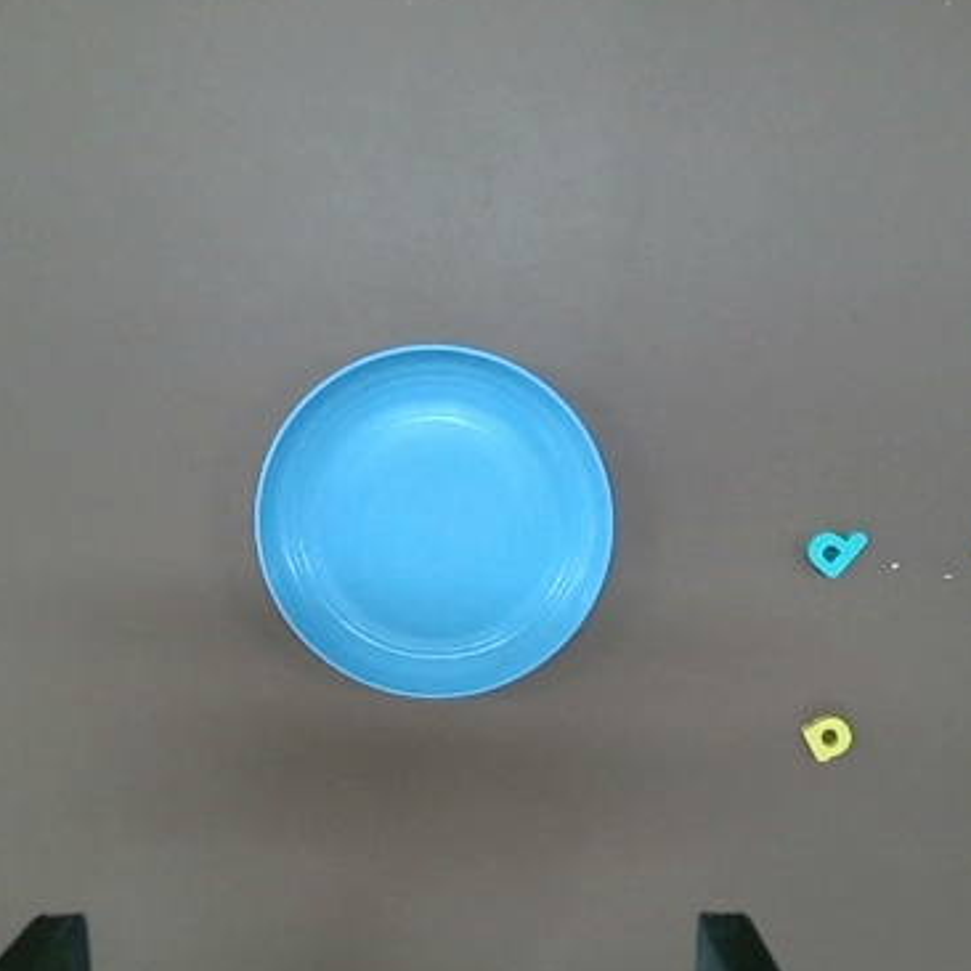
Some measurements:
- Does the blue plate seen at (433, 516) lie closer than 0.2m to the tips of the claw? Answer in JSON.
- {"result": false}
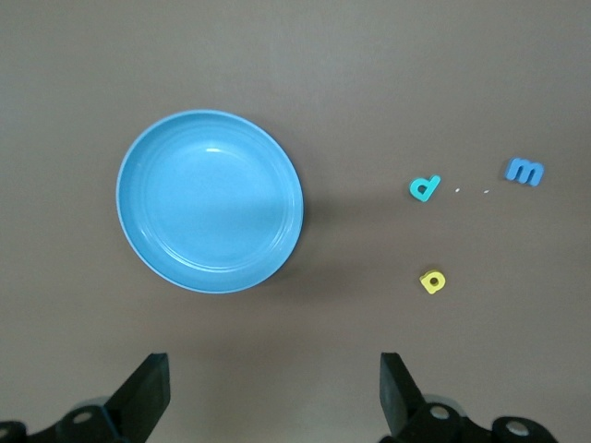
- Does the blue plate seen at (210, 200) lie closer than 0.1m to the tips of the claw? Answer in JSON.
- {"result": false}
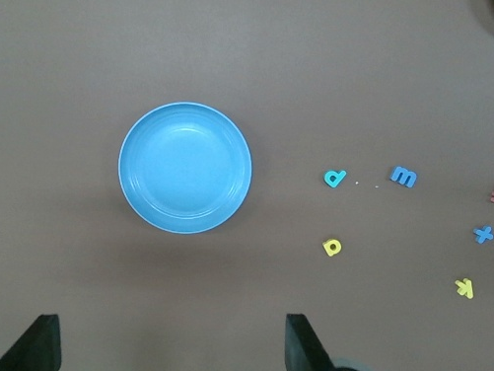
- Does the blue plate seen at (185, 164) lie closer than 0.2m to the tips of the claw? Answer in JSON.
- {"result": false}
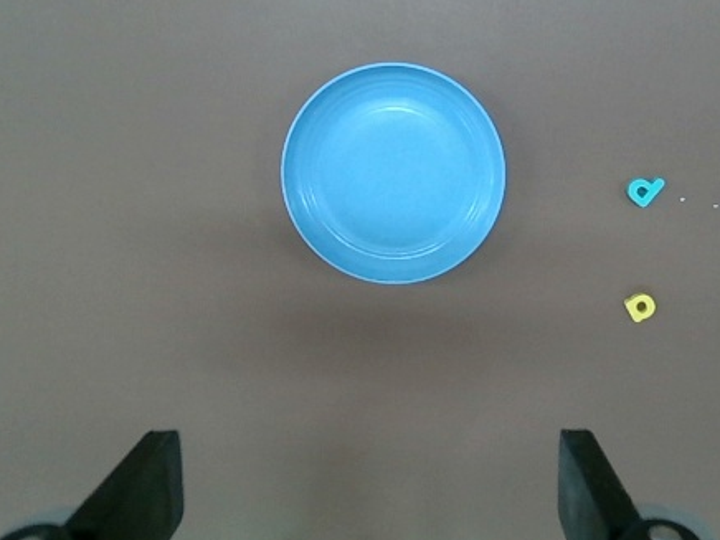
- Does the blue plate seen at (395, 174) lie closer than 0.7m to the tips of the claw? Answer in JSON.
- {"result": true}
